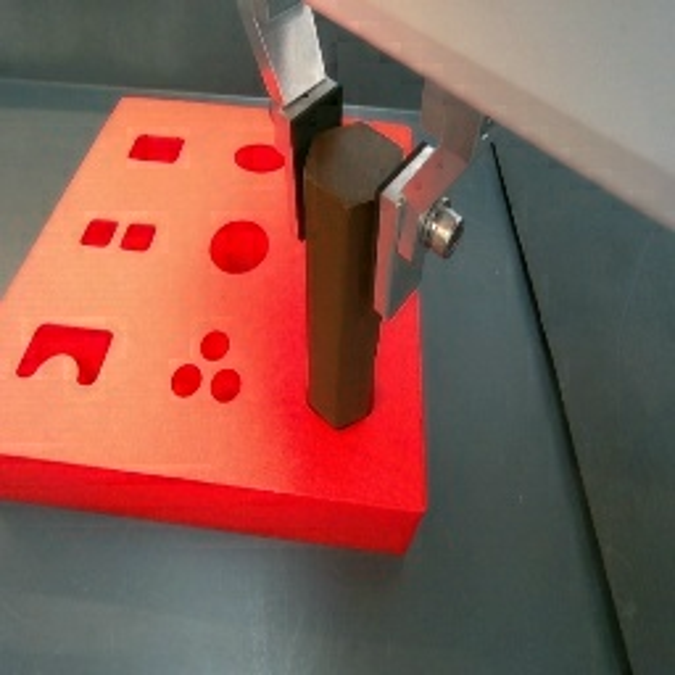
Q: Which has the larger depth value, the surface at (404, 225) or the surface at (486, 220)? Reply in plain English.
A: The surface at (486, 220) is the more distant one.
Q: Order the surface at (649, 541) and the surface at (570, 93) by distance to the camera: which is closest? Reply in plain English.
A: The closer one is the surface at (570, 93).
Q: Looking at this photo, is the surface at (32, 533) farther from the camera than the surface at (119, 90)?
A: no
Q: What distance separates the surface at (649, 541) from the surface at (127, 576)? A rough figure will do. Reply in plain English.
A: Roughly 26 centimeters.
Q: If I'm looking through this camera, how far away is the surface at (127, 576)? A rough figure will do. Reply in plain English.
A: About 21 centimeters.
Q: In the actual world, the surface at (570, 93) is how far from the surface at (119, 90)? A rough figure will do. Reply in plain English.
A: approx 47 centimeters
